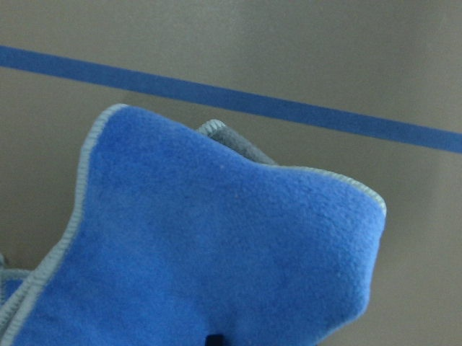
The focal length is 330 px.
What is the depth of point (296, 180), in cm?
14.4
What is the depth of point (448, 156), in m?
0.182
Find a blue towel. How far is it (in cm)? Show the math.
Pixel: (217, 259)
Edges: (68, 225), (384, 225)
Apparent size = 384 - 68 = 316 px
Actual size ≈ 14.5 cm
Depth = focal length · actual size / apparent size = 330 · 14.5 / 316 = 15.1 cm
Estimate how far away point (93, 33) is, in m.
0.171
